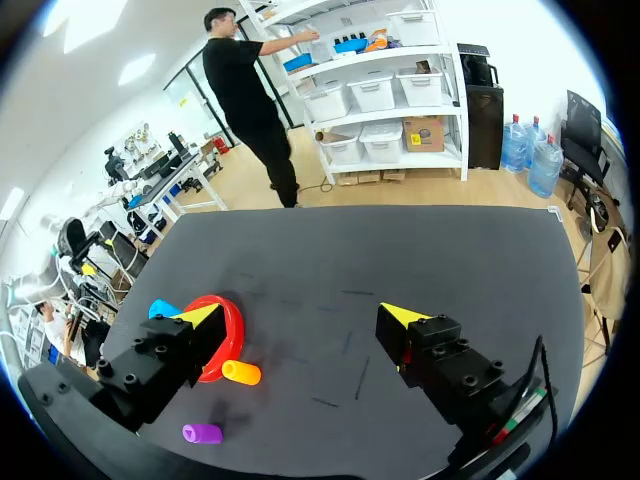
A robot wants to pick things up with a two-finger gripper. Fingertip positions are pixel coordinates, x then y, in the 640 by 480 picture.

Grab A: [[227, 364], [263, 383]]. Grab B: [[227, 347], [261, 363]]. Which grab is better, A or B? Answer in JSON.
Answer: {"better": "A", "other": "slips"}

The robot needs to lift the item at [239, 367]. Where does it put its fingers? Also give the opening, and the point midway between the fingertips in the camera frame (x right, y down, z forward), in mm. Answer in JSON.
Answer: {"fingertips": [[240, 389], [247, 356]], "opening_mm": 52, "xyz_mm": [-87, 192, 235]}

